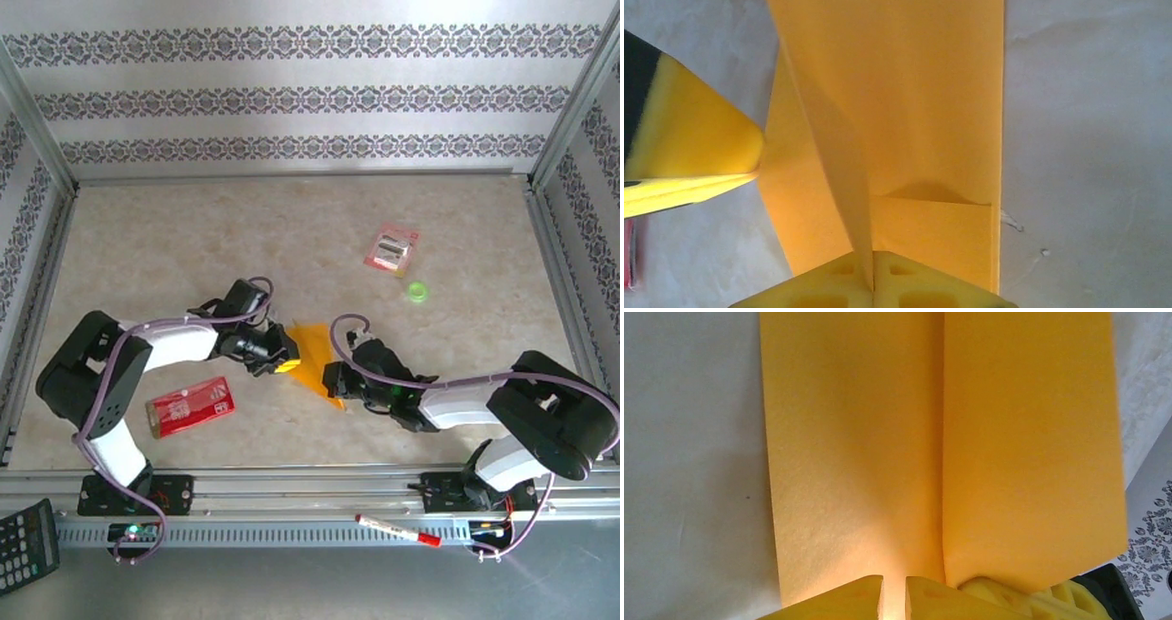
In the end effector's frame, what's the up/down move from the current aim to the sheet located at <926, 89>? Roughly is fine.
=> up: 0.04 m
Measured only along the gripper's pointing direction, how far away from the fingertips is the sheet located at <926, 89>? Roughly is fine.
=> 0.04 m
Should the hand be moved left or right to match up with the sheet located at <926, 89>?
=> right
